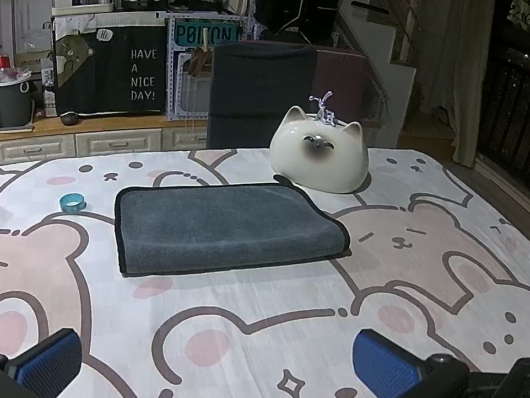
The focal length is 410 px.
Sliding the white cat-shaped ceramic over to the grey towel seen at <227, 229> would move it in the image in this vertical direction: down.
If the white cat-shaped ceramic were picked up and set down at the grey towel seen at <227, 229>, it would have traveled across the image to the left.
